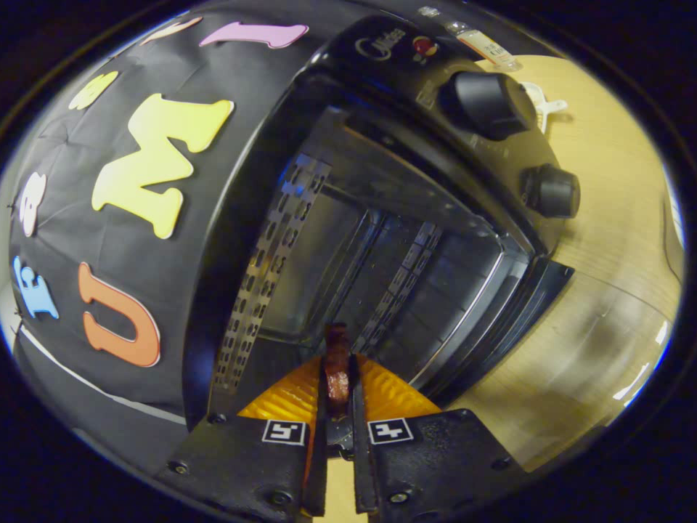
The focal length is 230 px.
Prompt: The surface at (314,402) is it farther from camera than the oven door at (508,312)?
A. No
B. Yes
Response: A

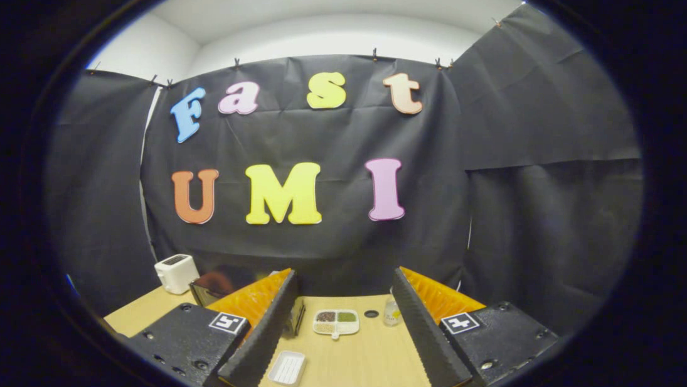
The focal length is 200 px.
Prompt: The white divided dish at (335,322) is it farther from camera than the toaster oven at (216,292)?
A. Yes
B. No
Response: A

